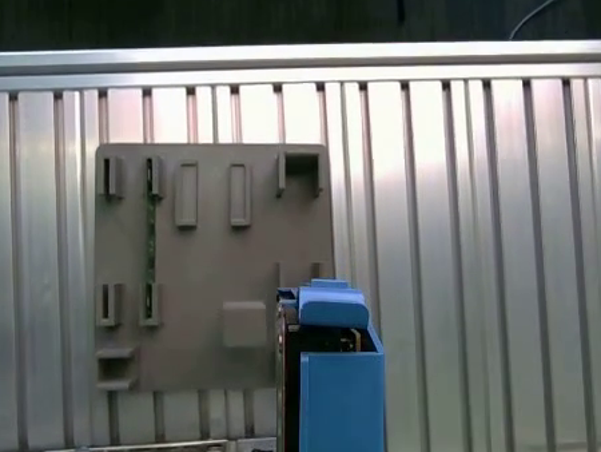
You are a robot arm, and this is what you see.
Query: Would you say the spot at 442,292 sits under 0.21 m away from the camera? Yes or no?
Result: no
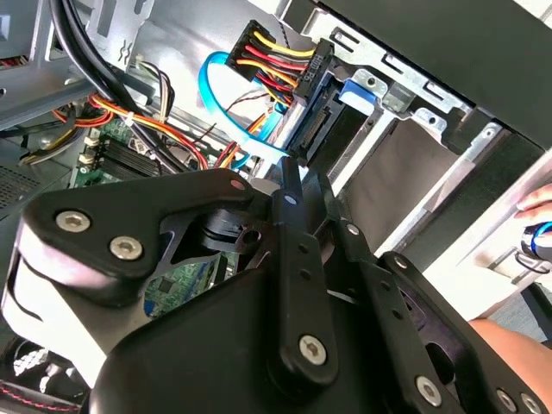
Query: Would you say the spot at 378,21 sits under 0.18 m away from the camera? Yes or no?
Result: yes
